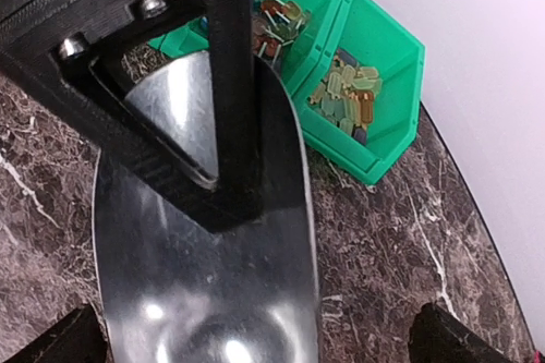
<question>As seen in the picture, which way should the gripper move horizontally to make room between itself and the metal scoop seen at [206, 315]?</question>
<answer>Right.</answer>
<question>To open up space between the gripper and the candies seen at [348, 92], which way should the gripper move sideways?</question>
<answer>Left.</answer>
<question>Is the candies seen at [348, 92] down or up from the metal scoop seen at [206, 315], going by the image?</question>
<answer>Up.</answer>
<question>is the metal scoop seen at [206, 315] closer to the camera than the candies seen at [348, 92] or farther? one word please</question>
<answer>Closer.</answer>
